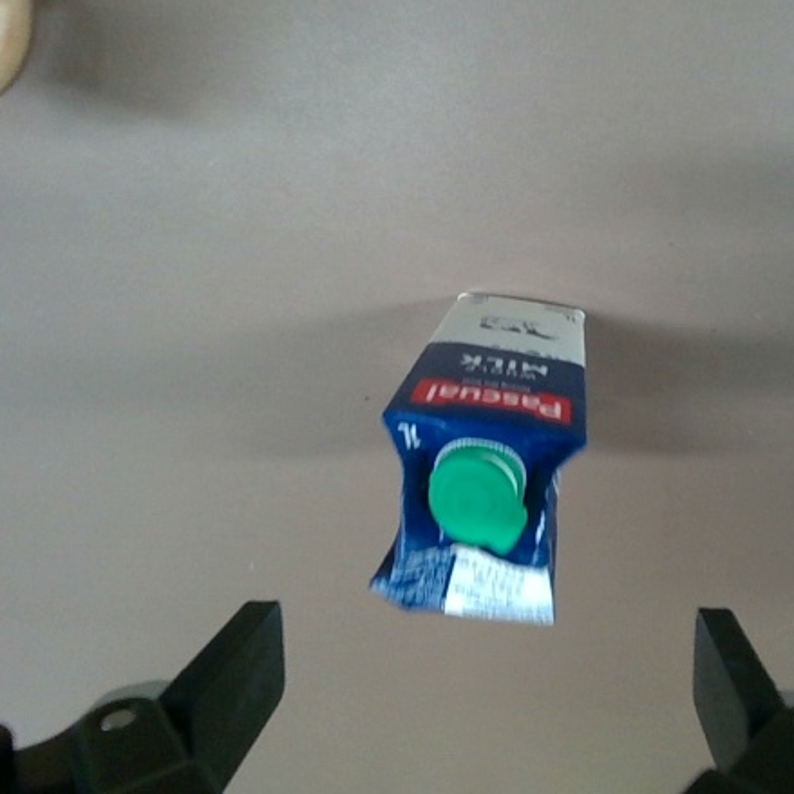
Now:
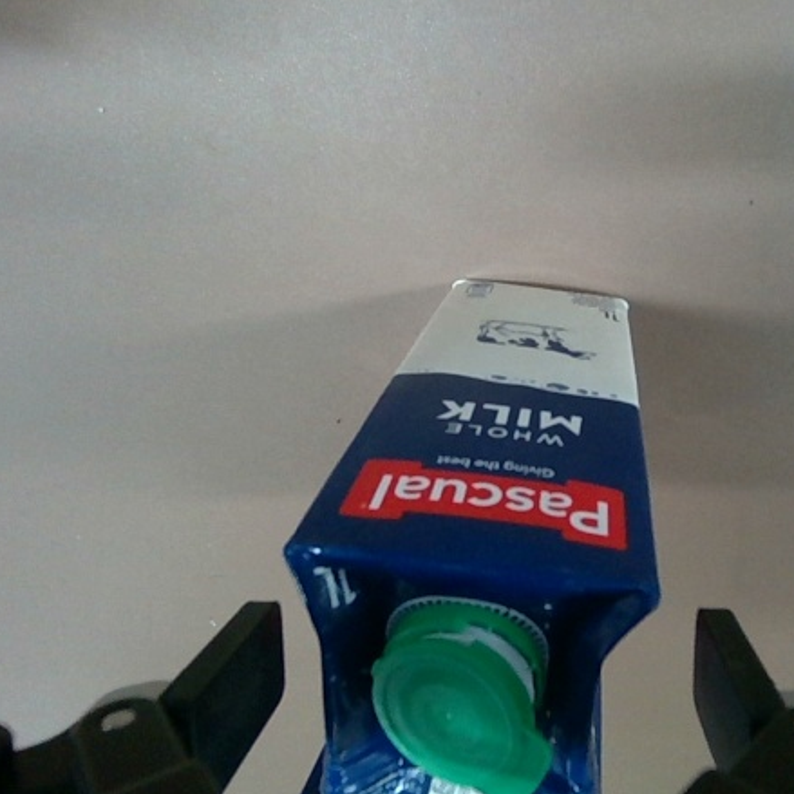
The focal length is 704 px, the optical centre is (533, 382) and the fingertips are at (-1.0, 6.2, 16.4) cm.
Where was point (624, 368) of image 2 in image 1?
[577, 346]
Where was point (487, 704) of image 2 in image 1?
[493, 491]
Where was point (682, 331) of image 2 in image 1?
[622, 335]
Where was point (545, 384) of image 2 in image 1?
[525, 351]
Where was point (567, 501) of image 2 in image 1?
[537, 402]
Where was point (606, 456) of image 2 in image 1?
[562, 385]
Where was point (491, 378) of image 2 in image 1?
[490, 346]
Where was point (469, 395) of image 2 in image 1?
[477, 353]
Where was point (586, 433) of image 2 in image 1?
[550, 374]
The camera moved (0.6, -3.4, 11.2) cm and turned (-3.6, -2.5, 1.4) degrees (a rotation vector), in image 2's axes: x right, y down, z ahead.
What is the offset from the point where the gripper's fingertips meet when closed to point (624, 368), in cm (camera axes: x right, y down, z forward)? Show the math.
Match in image 1: (577, 346)
Lens distortion: small
Corrected for the turn = (577, 346) rotated by (3.6, 2.5, -1.4) degrees = (607, 300)
Parallax in y = 300 - 368 = -68 px
Pixels from centre = 300 - 382 = -82 px
Depth = (focal length × move down - pixels from centre × move ahead) / parallax = (704 × (-3.4) - (-82) × 11.2) / (-68) = (-2393.6 - (-918.4)) / (-68) = -1475.2 / (-68) = 21.7 cm
Right of the camera = (x - centre x) × depth / focal length = (624 - 533) × 21.7 / 704 = 2.8 cm
Down from the camera = (y - centre y) × depth / focal length = (368 - 382) × 21.7 / 704 = -0.4 cm
Offset = (right, down, depth) - fingertips = (2.8, -0.4, 21.7) - (-1.0, 6.2, 16.4) = (3.8, -6.6, 5.3) cm
Is that point where the fingertips would close? no
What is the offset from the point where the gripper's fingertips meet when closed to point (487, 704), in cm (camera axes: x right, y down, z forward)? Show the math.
Match in image 1: (493, 491)
Lens distortion: small
Corrected for the turn = (493, 491) rotated by (3.6, 2.5, -1.4) degrees = (526, 447)
Parallax in y = 447 - 704 = -257 px
Pixels from centre = 447 - 382 = 65 px
Depth = (focal length × move down - pixels from centre × move ahead) / parallax = (704 × (-3.4) - 65 × 11.2) / (-257) = (-2393.6 - 728) / (-257) = -3121.6 / (-257) = 12.1 cm
Right of the camera = (x - centre x) × depth / focal length = (487 - 533) × 12.1 / 704 = -0.8 cm
Down from the camera = (y - centre y) × depth / focal length = (704 - 382) × 12.1 / 704 = 5.5 cm
Offset = (right, down, depth) - fingertips = (-0.8, 5.5, 12.1) - (-1.0, 6.2, 16.4) = (0.2, -0.7, -4.3) cm
Is that point where the fingertips would close? maybe
